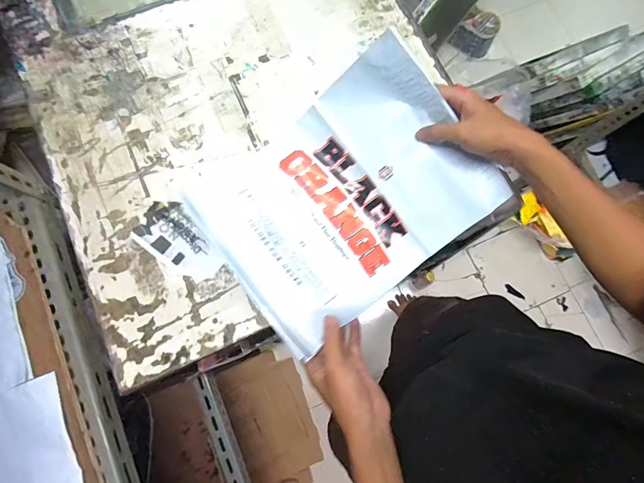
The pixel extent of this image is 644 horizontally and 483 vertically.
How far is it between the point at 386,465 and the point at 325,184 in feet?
1.103

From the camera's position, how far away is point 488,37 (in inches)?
59.91

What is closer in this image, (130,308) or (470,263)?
(130,308)

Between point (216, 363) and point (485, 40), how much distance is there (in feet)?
5.359

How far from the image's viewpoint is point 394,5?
0.716 metres

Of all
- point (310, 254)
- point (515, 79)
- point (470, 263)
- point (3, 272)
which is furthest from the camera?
point (470, 263)

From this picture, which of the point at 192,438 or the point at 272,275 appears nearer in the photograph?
the point at 272,275

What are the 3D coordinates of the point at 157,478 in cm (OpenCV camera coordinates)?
(-35.5, 51.9, 84.2)

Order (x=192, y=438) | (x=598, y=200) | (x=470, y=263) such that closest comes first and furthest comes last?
(x=598, y=200) → (x=192, y=438) → (x=470, y=263)

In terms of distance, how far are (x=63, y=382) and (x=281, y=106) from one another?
54.8 centimetres

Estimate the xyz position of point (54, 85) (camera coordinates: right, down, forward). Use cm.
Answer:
(-48.0, -28.3, 71.6)

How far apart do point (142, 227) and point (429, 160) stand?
0.474 metres

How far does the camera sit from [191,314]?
60.3 cm

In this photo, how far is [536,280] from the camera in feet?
4.455

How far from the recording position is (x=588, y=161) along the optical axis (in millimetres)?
1047

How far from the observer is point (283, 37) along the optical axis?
2.335 ft

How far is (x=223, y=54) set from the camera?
712 mm

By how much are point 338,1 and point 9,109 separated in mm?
836

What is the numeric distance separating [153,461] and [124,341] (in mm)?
423

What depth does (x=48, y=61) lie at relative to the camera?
0.727 meters

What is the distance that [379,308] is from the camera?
140.8 centimetres

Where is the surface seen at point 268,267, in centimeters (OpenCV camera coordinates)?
(-6.3, 3.2, 45.5)

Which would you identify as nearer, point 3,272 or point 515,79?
point 3,272
